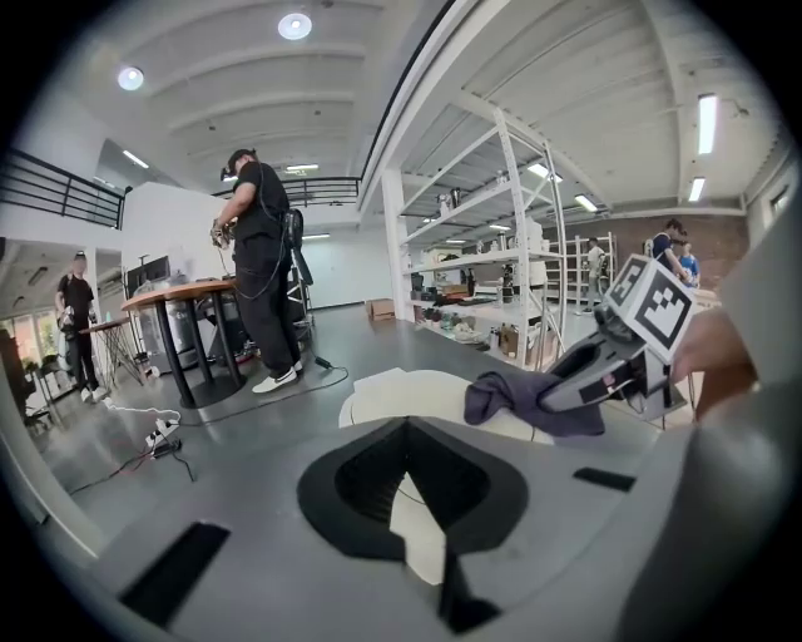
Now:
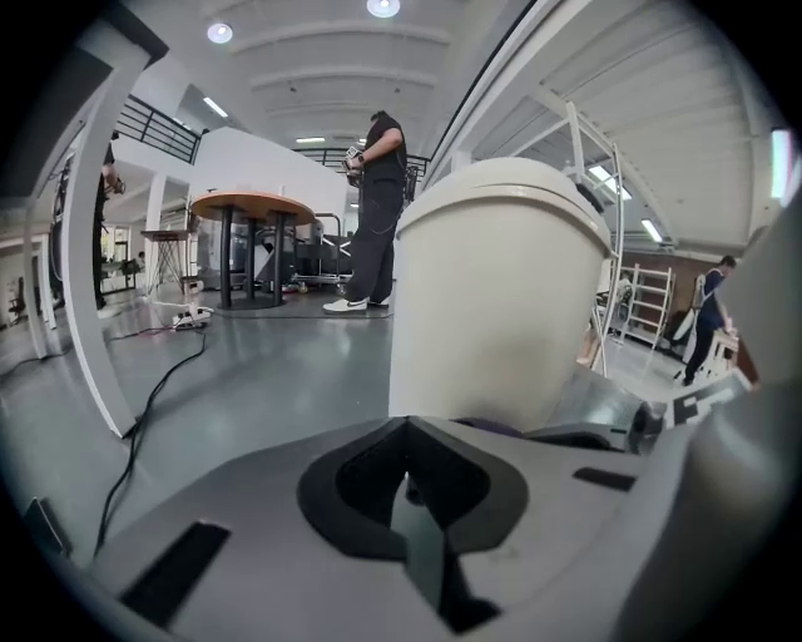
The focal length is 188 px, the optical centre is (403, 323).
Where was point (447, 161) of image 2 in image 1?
[378, 179]
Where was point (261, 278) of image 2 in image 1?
[213, 354]
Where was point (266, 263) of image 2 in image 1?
[214, 337]
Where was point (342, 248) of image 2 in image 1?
[289, 296]
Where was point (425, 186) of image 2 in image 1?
[360, 206]
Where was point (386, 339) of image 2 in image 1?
hidden
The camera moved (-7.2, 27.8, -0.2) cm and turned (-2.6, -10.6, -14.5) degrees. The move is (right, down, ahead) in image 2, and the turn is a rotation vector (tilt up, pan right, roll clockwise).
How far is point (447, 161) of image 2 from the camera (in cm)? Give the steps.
Same point in image 1: (378, 179)
Lens distortion: too large to triangulate
Depth ≈ 266.0 cm
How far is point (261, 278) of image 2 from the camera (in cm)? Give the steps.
Same point in image 1: (213, 354)
Lens distortion: too large to triangulate
Depth ≈ 176.9 cm
